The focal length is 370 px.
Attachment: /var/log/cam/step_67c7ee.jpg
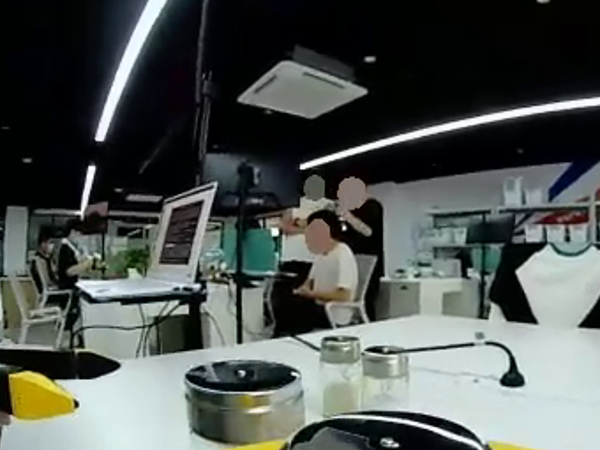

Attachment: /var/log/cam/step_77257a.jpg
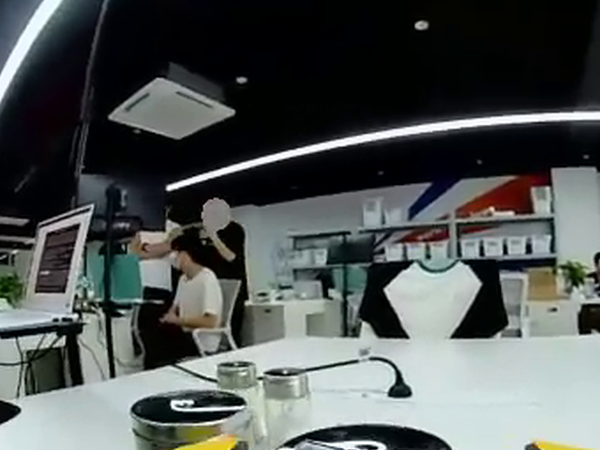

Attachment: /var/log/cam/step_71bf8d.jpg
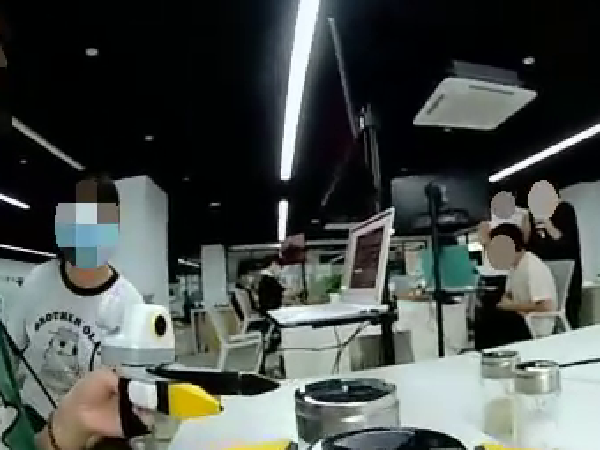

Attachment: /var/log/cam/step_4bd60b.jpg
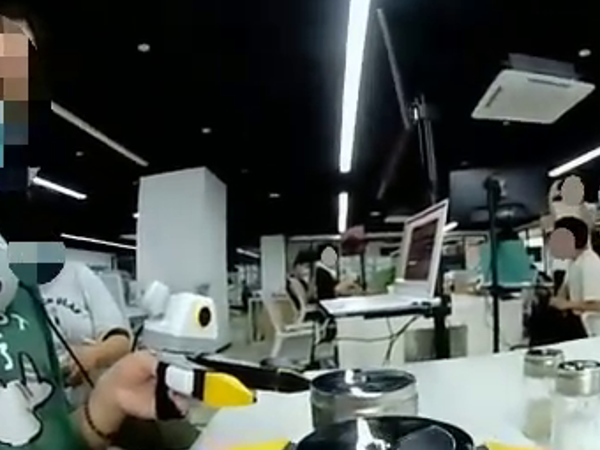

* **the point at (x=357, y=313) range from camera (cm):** 81
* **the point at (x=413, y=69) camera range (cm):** 286
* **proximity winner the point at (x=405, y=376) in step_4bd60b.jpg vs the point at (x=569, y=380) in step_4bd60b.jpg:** point at (x=405, y=376) in step_4bd60b.jpg
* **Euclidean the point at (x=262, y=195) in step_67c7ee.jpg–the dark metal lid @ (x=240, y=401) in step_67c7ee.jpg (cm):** 215
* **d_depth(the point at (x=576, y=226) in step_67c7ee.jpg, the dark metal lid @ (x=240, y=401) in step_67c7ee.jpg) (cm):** 380
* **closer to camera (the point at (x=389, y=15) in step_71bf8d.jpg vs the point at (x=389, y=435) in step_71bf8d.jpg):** point at (x=389, y=435) in step_71bf8d.jpg
